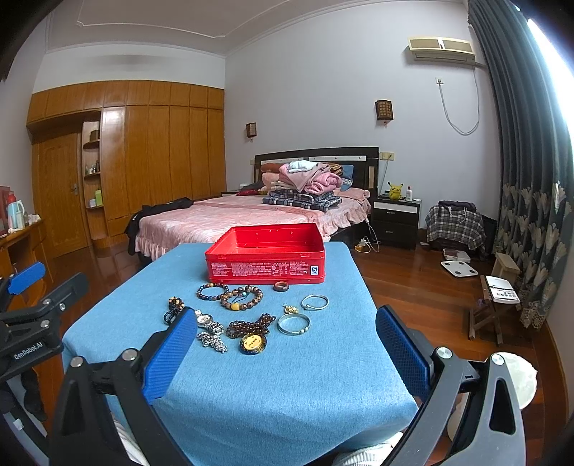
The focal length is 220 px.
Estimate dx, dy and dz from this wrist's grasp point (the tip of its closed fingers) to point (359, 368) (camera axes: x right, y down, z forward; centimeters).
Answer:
(8.5, 11.1, 9.4)

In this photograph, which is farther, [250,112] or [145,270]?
[250,112]

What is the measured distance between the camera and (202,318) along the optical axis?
12.61 inches

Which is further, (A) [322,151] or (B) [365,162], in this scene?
(A) [322,151]

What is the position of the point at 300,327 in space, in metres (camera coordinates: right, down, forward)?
(0.020, 0.122, 0.308)

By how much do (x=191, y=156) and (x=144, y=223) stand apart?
7.212 ft

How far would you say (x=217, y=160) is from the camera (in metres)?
3.708

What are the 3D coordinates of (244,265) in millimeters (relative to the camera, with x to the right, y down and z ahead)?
(-82, 40, 425)

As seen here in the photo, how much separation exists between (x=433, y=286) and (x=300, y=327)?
1.416m

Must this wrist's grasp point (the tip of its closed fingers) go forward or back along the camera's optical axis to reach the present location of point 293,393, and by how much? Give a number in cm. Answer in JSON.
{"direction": "forward", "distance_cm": 7.0}

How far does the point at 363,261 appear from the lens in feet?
5.824

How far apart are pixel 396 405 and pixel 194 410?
0.211 meters

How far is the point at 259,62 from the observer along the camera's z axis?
2.770 m

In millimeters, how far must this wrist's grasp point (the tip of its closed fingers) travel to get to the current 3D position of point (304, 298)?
260

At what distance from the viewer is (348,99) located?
221.9 cm

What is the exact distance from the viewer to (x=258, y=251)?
0.621 meters

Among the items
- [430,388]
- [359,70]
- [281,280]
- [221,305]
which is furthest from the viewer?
[359,70]

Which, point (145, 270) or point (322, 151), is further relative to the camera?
point (322, 151)

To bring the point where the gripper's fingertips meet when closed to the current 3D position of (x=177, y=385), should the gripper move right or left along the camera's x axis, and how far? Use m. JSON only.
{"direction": "left", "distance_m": 0.130}

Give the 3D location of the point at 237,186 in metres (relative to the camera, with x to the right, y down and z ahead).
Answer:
(-0.896, -1.049, 3.822)

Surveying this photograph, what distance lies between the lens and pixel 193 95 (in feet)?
9.646

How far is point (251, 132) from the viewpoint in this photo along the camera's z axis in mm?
3216

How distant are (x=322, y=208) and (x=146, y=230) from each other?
1.396 m

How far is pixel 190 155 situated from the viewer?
3.261 meters

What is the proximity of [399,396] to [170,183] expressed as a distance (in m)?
3.707

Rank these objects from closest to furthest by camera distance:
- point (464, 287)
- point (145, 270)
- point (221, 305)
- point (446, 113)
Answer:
point (221, 305) < point (145, 270) < point (464, 287) < point (446, 113)

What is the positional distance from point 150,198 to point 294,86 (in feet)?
8.919
